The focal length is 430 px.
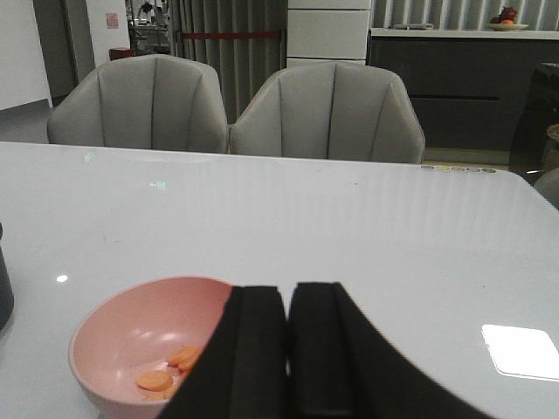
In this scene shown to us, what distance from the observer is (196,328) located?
37.6 centimetres

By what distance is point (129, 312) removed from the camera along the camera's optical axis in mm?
361

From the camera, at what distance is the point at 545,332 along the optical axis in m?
0.40

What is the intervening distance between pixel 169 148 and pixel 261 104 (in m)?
0.30

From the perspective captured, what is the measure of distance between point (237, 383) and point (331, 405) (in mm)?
17

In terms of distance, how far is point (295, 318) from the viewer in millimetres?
99

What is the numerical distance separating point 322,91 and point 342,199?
21.16 inches

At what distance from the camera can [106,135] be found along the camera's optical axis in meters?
1.20

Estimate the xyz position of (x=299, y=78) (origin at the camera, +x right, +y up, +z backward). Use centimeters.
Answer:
(5.9, 32.1, -114.1)

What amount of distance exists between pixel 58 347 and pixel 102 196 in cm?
35.4

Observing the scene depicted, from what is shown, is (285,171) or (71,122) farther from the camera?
(71,122)

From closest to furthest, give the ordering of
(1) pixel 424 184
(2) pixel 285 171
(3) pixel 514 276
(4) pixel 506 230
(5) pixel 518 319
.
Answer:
(5) pixel 518 319 → (3) pixel 514 276 → (4) pixel 506 230 → (1) pixel 424 184 → (2) pixel 285 171

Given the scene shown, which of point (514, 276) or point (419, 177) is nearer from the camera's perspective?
point (514, 276)

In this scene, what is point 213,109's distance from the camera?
1.11 m

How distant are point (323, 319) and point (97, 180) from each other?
745 mm

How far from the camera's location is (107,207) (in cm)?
65.6

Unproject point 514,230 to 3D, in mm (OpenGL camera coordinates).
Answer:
(326, -42, -596)

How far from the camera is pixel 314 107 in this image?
114.1 cm

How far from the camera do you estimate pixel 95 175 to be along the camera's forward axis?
78.8cm

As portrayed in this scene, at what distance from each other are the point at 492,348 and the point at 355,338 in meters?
0.36

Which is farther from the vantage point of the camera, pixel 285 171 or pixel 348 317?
pixel 285 171

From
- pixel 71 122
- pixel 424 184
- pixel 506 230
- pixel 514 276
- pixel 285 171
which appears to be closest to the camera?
pixel 514 276

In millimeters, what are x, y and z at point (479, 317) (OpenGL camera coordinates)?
(196, -115, -422)
